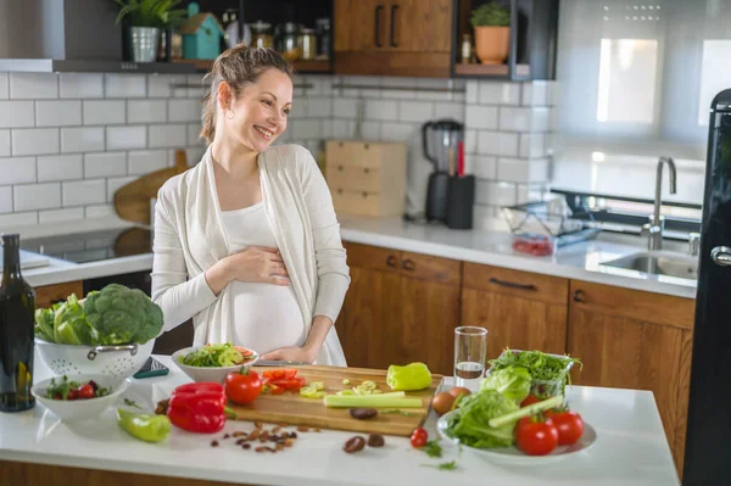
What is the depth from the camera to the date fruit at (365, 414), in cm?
197.3
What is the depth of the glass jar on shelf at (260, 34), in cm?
455.5
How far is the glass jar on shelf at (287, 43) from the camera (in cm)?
464.1
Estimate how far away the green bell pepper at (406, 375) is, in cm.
214.3
